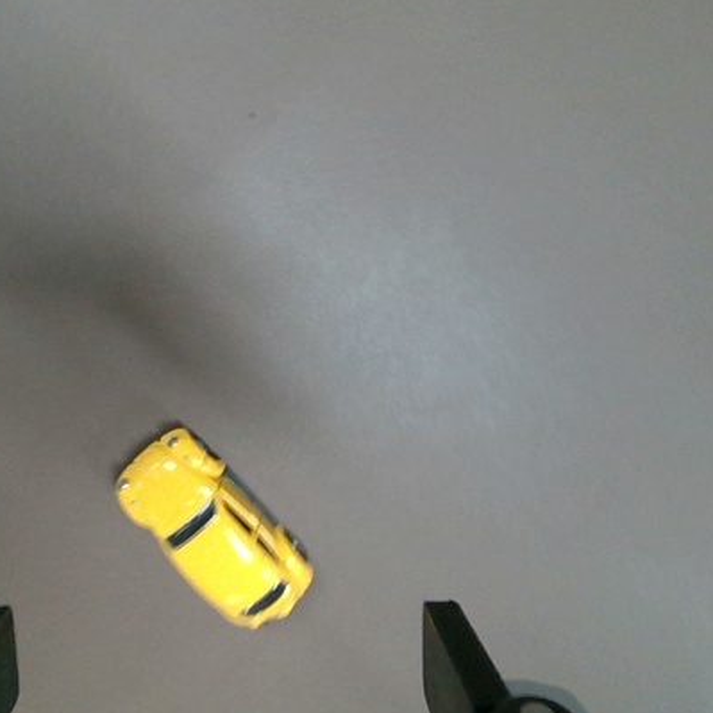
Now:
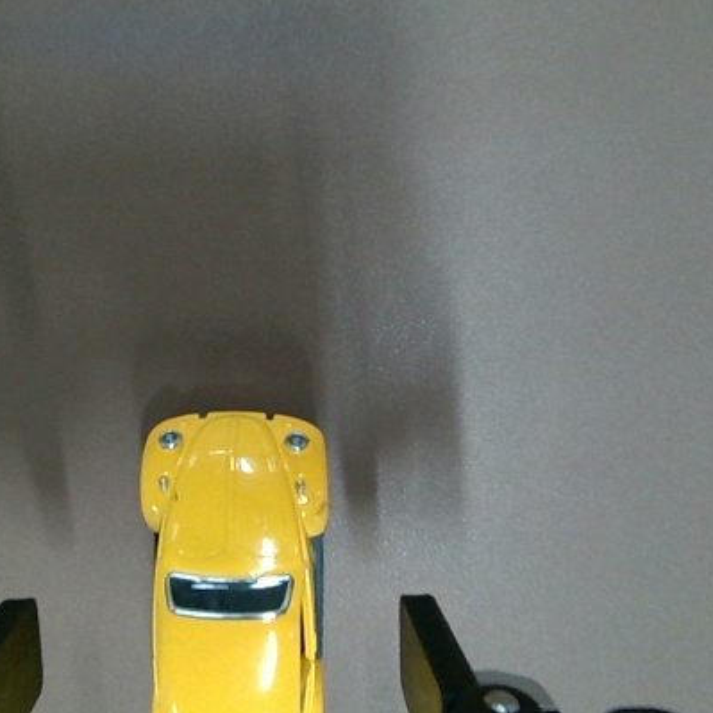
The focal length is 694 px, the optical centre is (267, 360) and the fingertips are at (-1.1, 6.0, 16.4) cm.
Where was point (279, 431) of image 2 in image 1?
[164, 442]
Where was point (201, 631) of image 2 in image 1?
[192, 548]
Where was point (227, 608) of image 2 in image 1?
[195, 530]
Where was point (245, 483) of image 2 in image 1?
[166, 477]
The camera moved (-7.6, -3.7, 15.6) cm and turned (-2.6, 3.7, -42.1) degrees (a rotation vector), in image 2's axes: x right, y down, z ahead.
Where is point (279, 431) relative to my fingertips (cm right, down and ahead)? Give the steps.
Match in image 1: (164, 442)
Lens distortion: small
With the camera's turn undone = (164, 442) rotated by (2.6, -3.7, 42.1) degrees = (104, 307)
Shift in x = 104 - 279 = -175 px
Pixels from centre = 104 - 267 = -163 px
Depth = (focal length * move right - pixels from centre * move ahead) / shift = (694 * (-7.6) - (-163) * 15.6) / (-175) = (-5274.4 - (-2542.8)) / (-175) = -2731.6 / (-175) = 15.6 cm
Right of the camera = (x - centre x) * depth / focal length = (279 - 267) * 15.6 / 694 = 0.3 cm
Down from the camera = (y - centre y) * depth / focal length = (431 - 360) * 15.6 / 694 = 1.6 cm
From the fingertips = (right, down, depth) - fingertips = (0.3, 1.6, 15.6) - (-1.1, 6.0, 16.4) = (1.4, -4.4, -0.8) cm
Would the fingertips close on that exact spot? no
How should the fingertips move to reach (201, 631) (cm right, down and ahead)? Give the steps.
Match in image 1: (192, 548)
Lens distortion: small
With the camera's turn undone = (192, 548) rotated by (2.6, -3.7, 42.1) degrees = (54, 405)
Shift in y = 405 - 631 = -226 px
Pixels from centre = 405 - 360 = 45 px
Depth = (focal length * move down - pixels from centre * move ahead) / shift = (694 * (-3.7) - 45 * 15.6) / (-226) = (-2567.8 - 702) / (-226) = -3269.8 / (-226) = 14.5 cm
Right of the camera = (x - centre x) * depth / focal length = (201 - 267) * 14.5 / 694 = -1.4 cm
Down from the camera = (y - centre y) * depth / focal length = (631 - 360) * 14.5 / 694 = 5.7 cm
From the fingertips = (right, down, depth) - fingertips = (-1.4, 5.7, 14.5) - (-1.1, 6.0, 16.4) = (-0.3, -0.3, -1.9) cm
Would the fingertips close on that exact spot? yes
